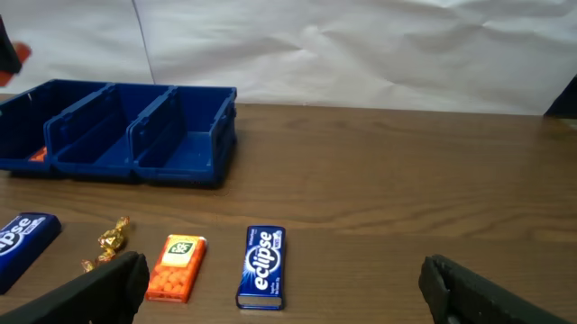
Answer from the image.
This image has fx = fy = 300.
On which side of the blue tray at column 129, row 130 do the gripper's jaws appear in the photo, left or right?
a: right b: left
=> a: right
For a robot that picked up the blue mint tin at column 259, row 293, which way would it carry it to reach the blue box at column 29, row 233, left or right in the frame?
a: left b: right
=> a: left
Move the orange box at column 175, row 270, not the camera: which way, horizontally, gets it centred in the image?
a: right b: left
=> a: right
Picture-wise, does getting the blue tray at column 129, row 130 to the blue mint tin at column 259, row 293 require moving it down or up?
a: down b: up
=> a: down
